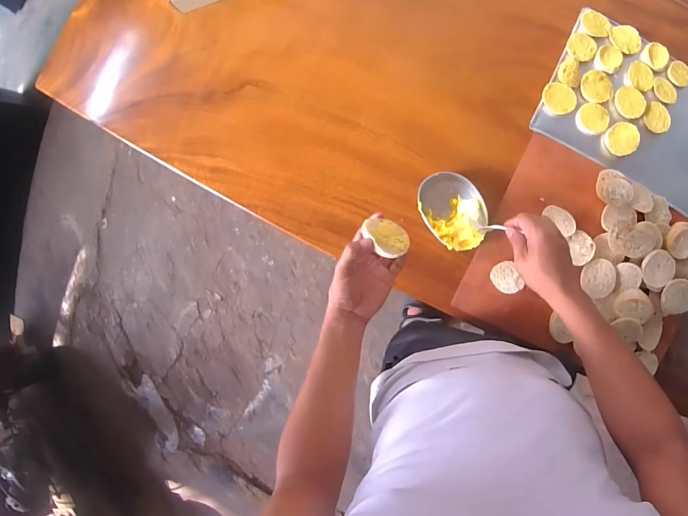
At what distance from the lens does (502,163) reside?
65.5 centimetres

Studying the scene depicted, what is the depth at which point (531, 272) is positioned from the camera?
475 mm

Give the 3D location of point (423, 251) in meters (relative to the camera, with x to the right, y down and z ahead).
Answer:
(0.137, -0.011, 0.682)

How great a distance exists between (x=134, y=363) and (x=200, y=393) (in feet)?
1.412

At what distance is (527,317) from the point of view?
62.1 centimetres

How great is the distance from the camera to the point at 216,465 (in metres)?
1.623

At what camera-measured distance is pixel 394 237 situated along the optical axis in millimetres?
528

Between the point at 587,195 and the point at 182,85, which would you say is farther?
the point at 182,85

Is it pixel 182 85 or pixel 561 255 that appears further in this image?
pixel 182 85

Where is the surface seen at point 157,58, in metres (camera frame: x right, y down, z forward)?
(-0.495, -0.473, 0.831)

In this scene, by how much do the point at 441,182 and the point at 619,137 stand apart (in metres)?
0.347

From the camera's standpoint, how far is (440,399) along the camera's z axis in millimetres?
398

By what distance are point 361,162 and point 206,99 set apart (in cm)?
39.3

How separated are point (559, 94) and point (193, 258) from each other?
1.539 metres

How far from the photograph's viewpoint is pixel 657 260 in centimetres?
52.2

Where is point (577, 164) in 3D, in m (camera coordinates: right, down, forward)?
(0.398, -0.166, 0.597)

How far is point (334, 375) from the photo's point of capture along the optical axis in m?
0.469

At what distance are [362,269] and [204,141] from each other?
19.01 inches

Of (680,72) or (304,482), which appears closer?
(304,482)

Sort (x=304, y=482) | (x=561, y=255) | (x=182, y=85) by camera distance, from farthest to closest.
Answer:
(x=182, y=85) → (x=561, y=255) → (x=304, y=482)

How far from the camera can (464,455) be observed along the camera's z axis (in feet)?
0.931

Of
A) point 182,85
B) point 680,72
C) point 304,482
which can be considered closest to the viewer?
point 304,482

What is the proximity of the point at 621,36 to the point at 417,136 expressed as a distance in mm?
477
